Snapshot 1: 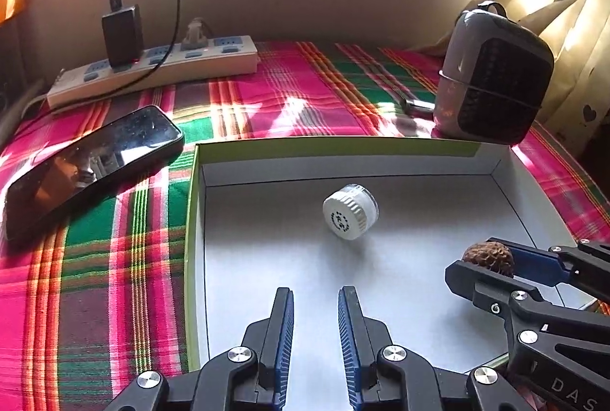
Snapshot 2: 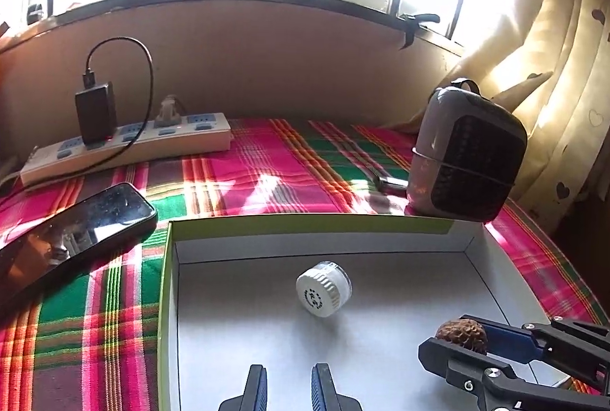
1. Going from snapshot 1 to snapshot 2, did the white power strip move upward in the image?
No.
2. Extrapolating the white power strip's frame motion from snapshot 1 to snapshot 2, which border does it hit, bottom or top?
Bottom.
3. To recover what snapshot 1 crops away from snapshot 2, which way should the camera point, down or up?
Up.
